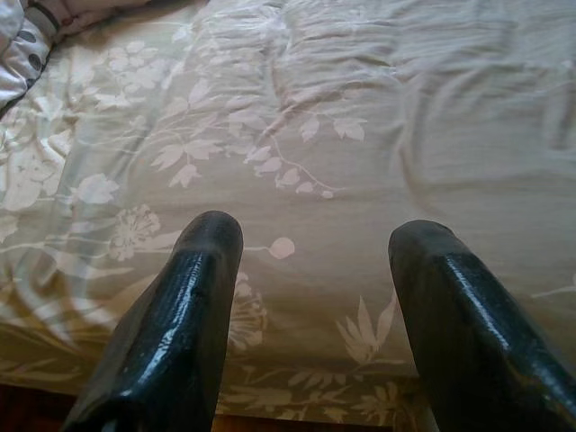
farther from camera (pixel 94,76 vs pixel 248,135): pixel 94,76
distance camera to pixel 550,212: 288 mm
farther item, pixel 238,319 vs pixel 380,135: pixel 380,135
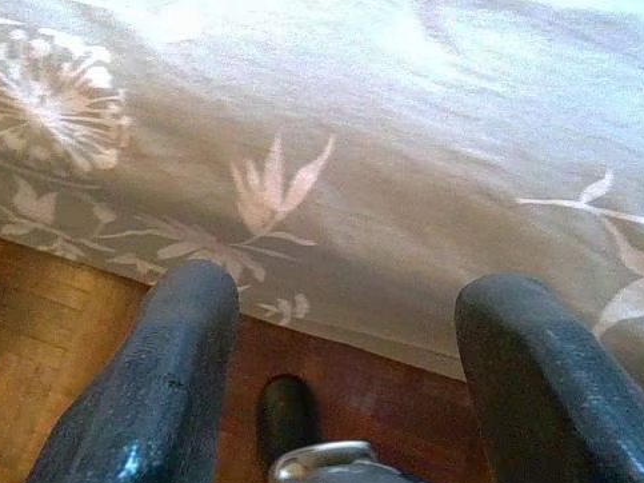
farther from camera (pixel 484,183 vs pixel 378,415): pixel 378,415
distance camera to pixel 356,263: 283 mm
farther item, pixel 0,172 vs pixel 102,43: pixel 0,172
